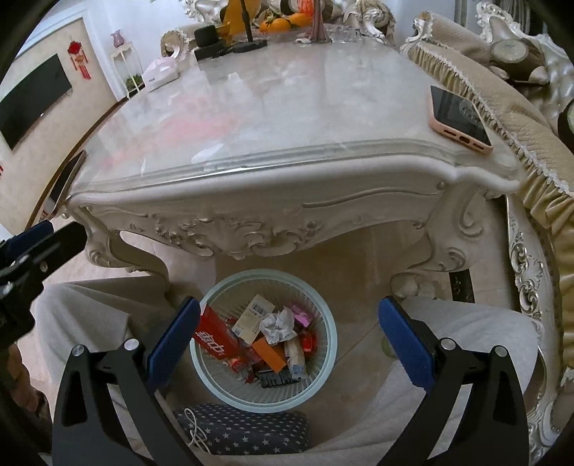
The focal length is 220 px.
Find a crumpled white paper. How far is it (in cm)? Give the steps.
Location: (278, 324)
Edge pixels: (263, 335), (294, 319)
Size in pixels = sqrt((294 - 263)^2 + (335 - 319)^2) = 35 px
Physical size ≈ 6.0 cm
Distance from the camera = focal length * physical size / size in pixels = 220 * 6.0 / 35 = 37.7 cm
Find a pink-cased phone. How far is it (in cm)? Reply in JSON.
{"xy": [459, 114], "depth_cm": 16.5}
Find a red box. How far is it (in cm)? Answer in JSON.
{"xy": [215, 340], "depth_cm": 32.0}
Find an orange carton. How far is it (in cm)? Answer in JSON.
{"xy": [269, 355], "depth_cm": 34.7}
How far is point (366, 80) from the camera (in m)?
0.242
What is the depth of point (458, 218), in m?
0.228
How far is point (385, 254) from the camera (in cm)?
61.2
